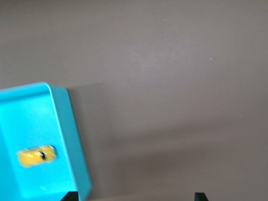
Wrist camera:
depth of the bin at 70,134: 50.0 centimetres.
the car at 35,157 width estimate: 4.8 centimetres.
the car at 35,157 depth value: 54.2 centimetres.
